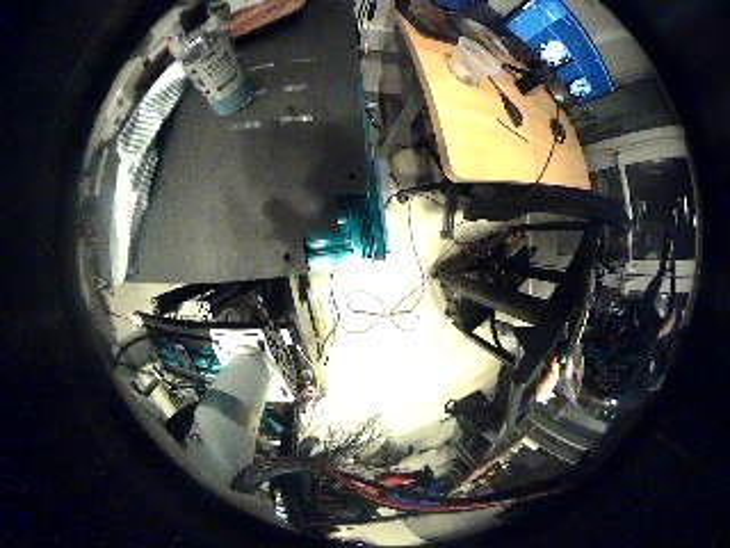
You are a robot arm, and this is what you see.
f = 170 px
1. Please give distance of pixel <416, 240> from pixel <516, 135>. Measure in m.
0.842 m.
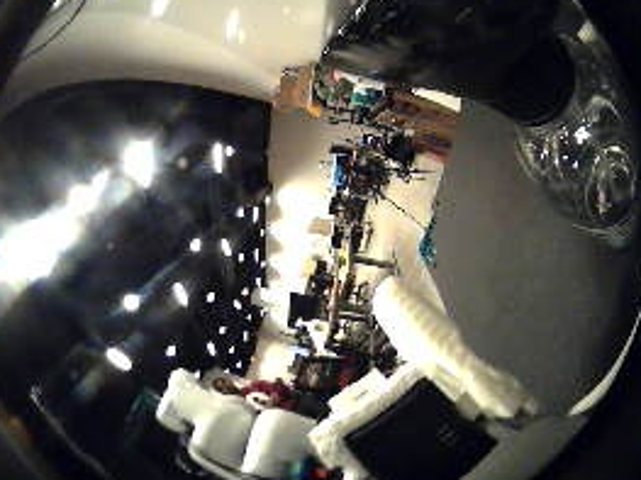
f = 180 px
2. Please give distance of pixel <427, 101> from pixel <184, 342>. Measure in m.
6.065 m.
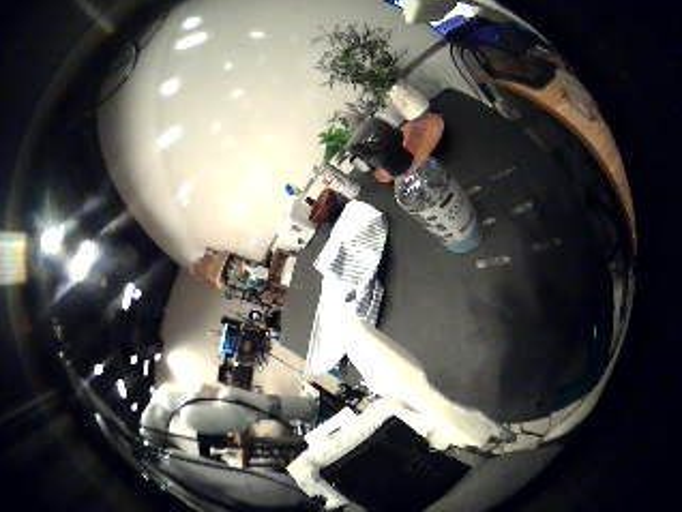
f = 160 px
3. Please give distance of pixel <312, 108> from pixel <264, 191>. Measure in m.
0.765 m.
